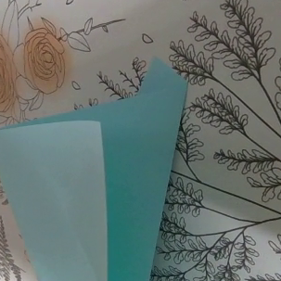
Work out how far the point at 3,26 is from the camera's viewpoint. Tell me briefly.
The point at 3,26 is at a depth of 159 millimeters.

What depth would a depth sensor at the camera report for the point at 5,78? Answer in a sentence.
The range from the camera to the point at 5,78 is 168 millimeters.

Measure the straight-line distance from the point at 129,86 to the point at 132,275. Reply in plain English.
Straight-line distance, the point at 129,86 to the point at 132,275: 66 millimeters.

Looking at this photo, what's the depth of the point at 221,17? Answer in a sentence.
From the lens, the point at 221,17 is about 100 millimeters away.

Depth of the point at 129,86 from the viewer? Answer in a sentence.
From the lens, the point at 129,86 is about 124 millimeters away.

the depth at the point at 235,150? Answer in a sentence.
Looking through the camera, the point at 235,150 is about 107 millimeters away.

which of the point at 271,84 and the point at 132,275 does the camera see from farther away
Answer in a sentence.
Between the point at 132,275 and the point at 271,84, the one that lies farther from the camera is the point at 132,275.

